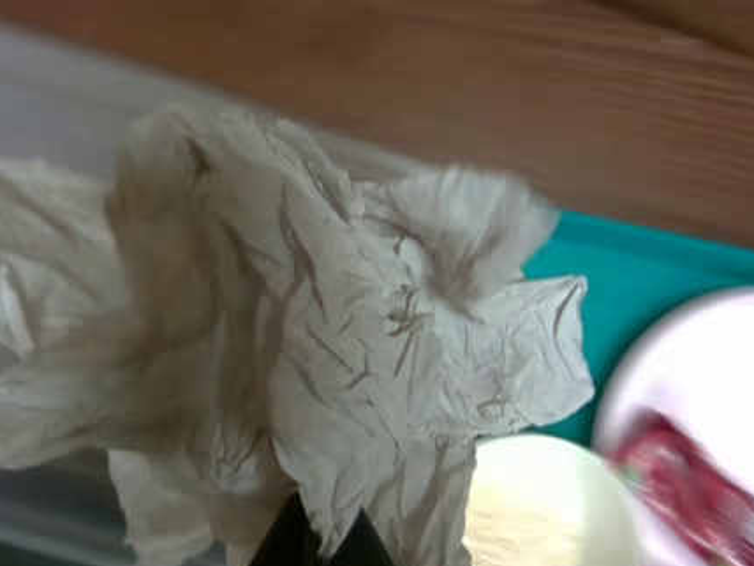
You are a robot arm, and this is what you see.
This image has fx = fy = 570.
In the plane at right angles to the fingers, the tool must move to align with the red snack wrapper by 0.230 meters to the right and 0.171 meters down.
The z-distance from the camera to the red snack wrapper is 0.310 meters.
